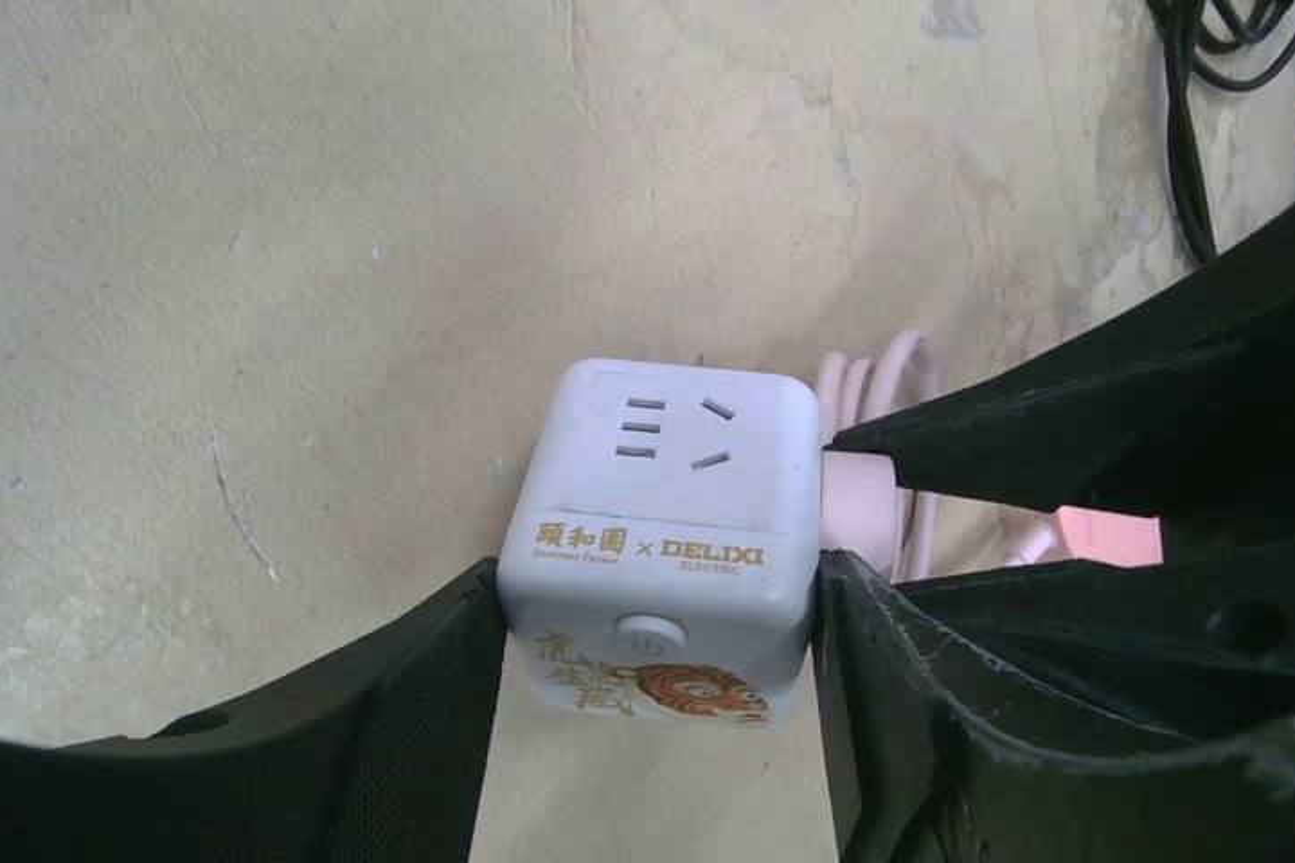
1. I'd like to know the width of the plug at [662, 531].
5.5cm
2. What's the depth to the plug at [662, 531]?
13.5cm
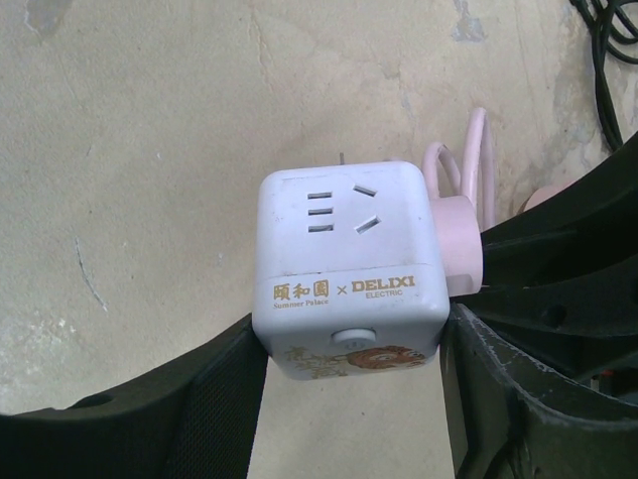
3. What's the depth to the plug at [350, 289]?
12.0cm
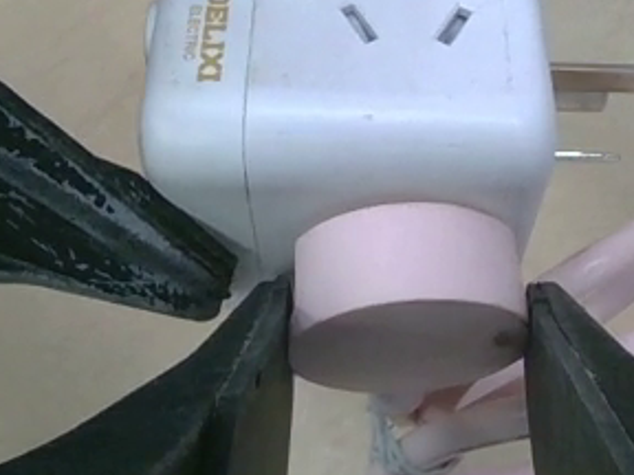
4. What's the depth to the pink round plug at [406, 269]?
12.7cm
